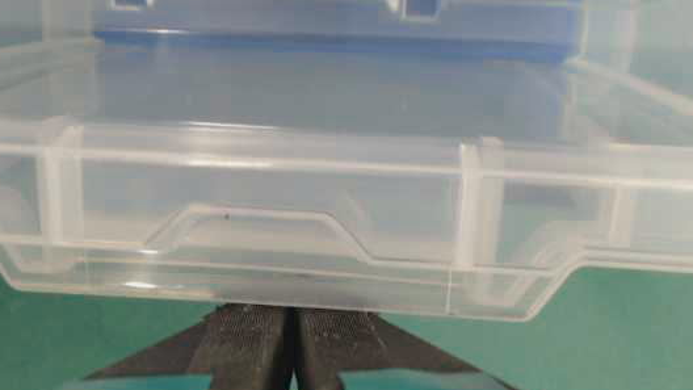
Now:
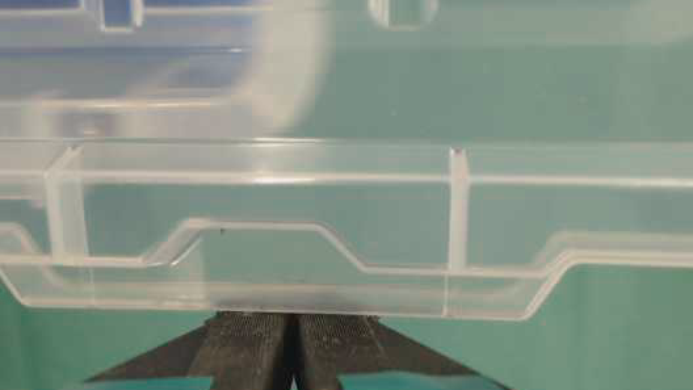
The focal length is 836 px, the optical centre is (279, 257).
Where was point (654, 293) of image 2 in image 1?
out of view
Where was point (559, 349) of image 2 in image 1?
out of view
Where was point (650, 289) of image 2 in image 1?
out of view
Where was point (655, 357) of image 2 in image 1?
out of view
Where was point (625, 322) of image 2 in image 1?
out of view
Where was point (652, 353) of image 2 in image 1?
out of view
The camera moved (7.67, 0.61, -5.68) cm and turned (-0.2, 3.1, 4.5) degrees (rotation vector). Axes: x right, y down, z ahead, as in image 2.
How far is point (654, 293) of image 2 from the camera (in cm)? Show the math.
In image 1: out of view, so can't triangulate
Depth: about 36.0 cm
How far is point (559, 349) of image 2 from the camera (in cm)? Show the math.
In image 1: out of view, so can't triangulate
Depth: about 37.3 cm
